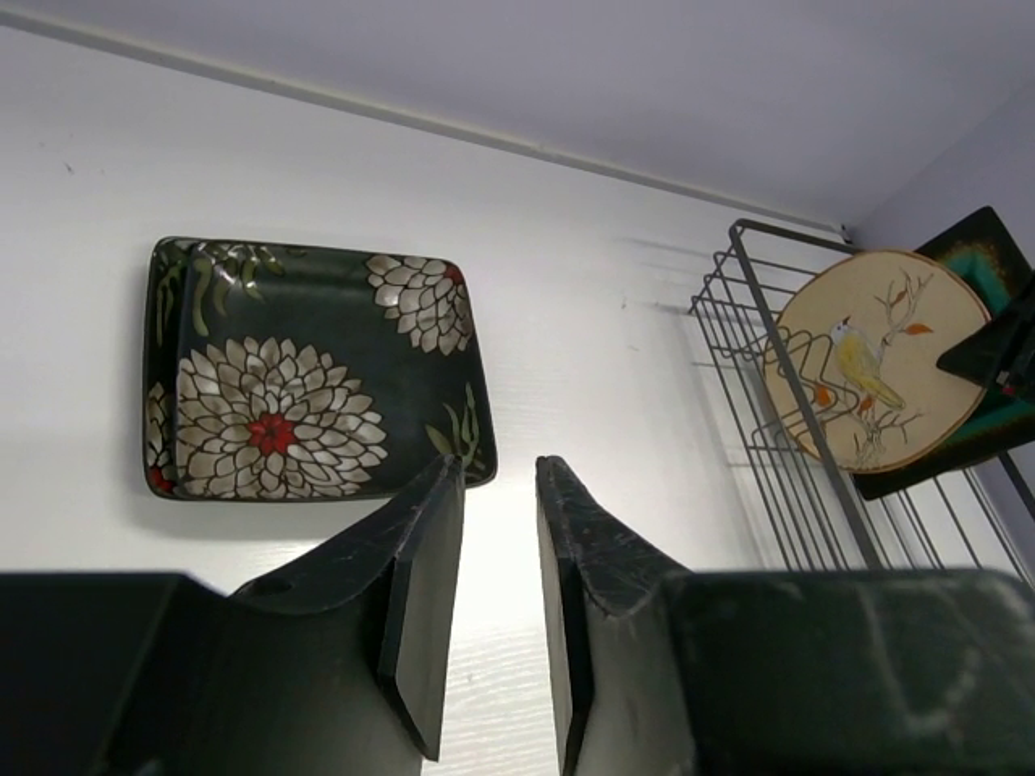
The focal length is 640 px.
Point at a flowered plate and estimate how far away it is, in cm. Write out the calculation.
Location: (311, 372)
Endpoints: (146, 369), (481, 369)
Size in the image = 481 - 146 = 335 px
Physical size ≈ 20.5 cm
Distance from the camera = focal length * physical size / size in the image = 640 * 20.5 / 335 = 39.2 cm
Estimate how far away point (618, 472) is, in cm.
51.0
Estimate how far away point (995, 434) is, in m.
0.511
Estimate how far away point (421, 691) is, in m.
0.099
